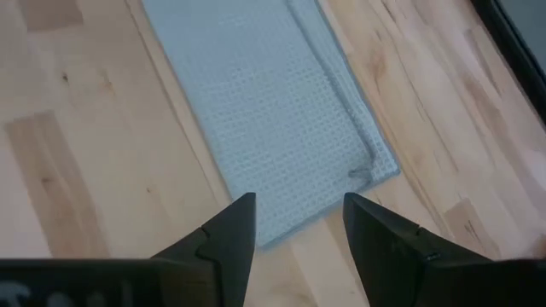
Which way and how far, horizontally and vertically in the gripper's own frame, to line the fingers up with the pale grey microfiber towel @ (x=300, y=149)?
0.016 m to the right, then 0.041 m down
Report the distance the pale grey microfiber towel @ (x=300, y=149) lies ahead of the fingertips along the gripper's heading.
0.176 m
